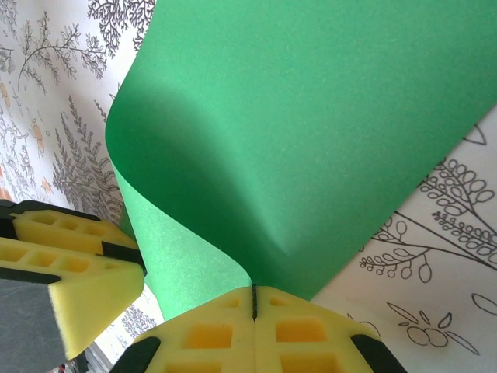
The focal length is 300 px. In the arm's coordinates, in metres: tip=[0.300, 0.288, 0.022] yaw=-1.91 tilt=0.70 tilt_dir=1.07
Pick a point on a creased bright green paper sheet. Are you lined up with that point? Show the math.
Creased bright green paper sheet: at (273, 126)
Spot straight below the gripper: (269, 289)
Error right in the picture ≈ 0.000 m
Error up in the picture ≈ 0.053 m
Picture right, in the arm's axes = (cos(yaw), sin(yaw)) = (cos(-1.91), sin(-1.91)) = (-0.333, -0.943)
Picture up, in the arm's axes = (-sin(yaw), cos(yaw)) = (0.943, -0.333)
Move = error right × picture right + error up × picture up = 0.000 × (-0.333, -0.943) + 0.053 × (0.943, -0.333) = (0.050, -0.018) m
New position = tip + move = (0.300, 0.288) + (0.050, -0.018) = (0.350, 0.270) m
Distance to move = √(0.050² + (-0.018)²) = 0.053 m
Lined up (within 0.02 m)? 0.053 ≥ 0.02, so no
